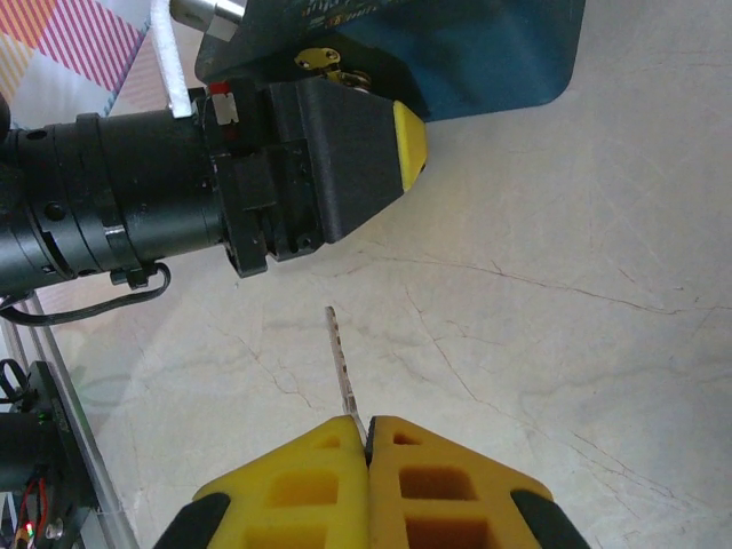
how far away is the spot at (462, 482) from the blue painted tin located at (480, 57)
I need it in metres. 0.149 m
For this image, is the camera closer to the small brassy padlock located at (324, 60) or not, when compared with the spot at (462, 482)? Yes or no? no
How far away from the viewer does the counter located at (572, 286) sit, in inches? 6.5 in
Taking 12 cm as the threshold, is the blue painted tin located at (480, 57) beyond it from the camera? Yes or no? yes
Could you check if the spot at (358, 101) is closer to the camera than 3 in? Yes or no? no
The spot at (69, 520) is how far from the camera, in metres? 0.329 m
